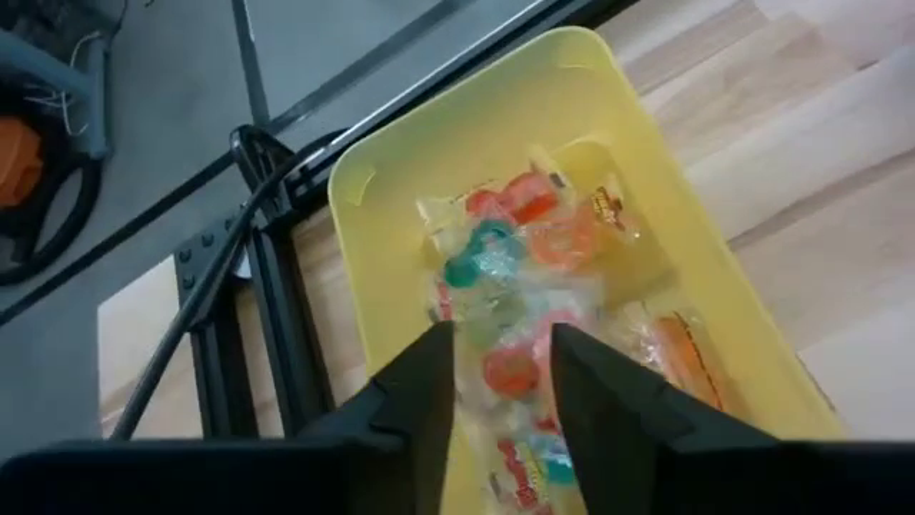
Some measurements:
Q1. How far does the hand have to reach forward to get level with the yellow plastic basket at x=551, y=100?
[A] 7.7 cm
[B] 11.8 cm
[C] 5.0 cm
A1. B

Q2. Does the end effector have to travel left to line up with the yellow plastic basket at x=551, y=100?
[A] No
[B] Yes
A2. A

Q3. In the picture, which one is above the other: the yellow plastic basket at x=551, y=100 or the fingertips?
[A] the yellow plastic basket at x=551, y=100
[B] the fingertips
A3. A

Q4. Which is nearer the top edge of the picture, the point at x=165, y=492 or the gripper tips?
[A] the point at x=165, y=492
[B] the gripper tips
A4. B

